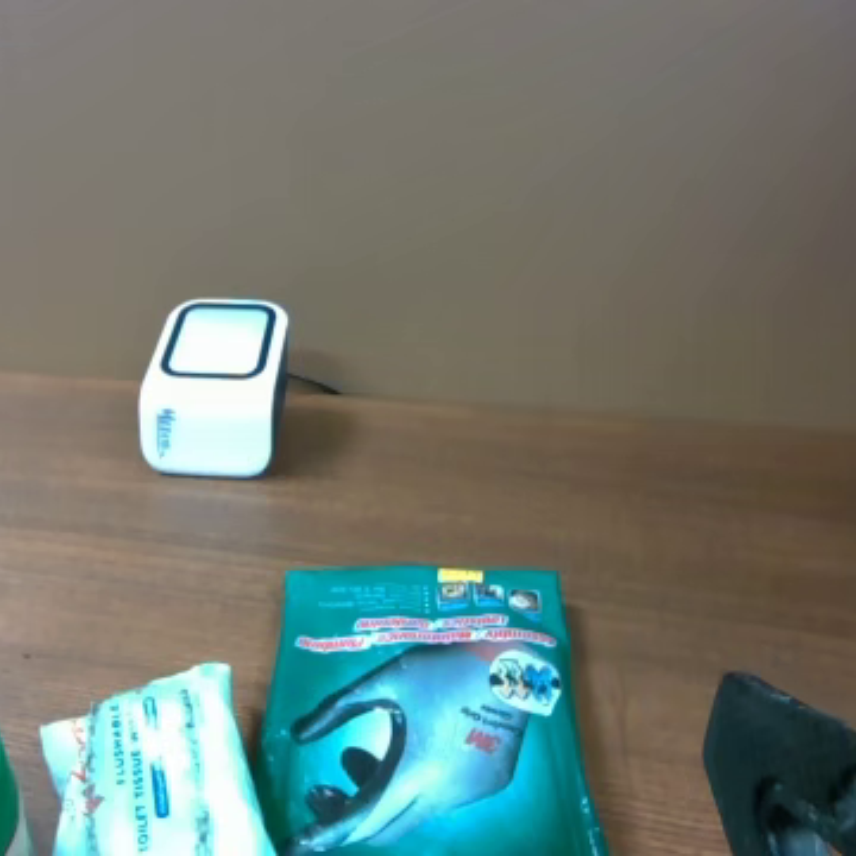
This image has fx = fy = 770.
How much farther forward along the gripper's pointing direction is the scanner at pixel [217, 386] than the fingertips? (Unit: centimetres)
39.9
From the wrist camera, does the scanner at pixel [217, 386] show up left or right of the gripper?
left
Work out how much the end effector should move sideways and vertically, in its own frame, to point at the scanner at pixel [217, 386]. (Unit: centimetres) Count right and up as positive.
(-8.0, -11.6)
